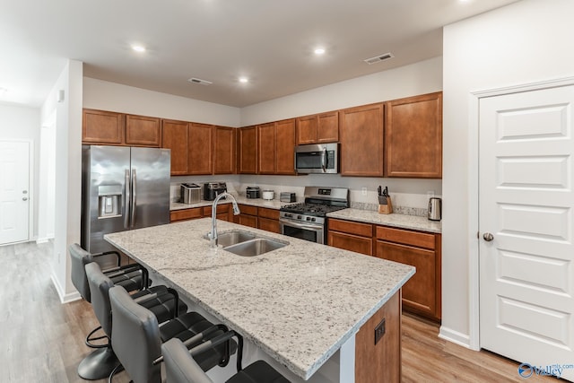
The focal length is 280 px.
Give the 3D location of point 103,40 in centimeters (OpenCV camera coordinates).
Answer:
(-180, -148, 271)

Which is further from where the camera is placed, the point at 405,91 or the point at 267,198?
the point at 267,198

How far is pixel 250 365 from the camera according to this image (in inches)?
49.9

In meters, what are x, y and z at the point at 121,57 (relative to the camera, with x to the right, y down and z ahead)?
(-1.87, -1.51, 3.11)

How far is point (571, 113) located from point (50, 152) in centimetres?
782

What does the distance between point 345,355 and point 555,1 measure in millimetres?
2737

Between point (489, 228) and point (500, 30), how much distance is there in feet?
5.12

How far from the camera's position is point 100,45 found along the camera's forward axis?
280 centimetres

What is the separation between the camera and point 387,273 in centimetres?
157

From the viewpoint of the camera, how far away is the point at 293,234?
12.5 feet

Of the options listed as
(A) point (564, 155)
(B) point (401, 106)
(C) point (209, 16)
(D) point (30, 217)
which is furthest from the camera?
(D) point (30, 217)

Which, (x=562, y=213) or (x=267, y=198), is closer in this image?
(x=562, y=213)

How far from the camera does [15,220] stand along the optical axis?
219 inches

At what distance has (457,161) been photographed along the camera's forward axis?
2.38 meters

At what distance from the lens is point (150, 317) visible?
1177 mm

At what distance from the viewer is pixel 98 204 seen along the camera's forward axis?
3.29 metres

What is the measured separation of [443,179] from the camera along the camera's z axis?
8.17 ft

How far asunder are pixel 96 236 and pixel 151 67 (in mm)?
2159

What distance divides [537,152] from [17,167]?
316 inches

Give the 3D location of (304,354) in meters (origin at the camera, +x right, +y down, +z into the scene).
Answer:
(0.06, 0.51, 0.87)

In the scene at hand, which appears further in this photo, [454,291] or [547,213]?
[454,291]

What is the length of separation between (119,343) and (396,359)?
1.53 meters

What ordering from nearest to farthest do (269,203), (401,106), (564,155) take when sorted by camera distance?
(564,155) < (401,106) < (269,203)
